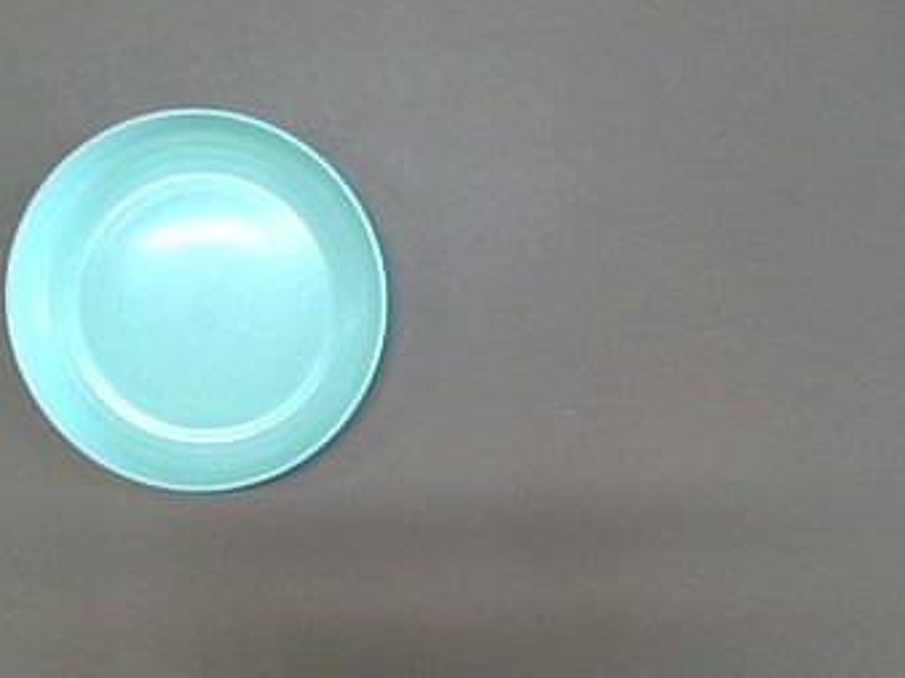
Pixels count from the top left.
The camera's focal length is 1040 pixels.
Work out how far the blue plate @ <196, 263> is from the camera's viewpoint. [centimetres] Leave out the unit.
55.8
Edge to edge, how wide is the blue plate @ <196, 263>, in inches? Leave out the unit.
7.8
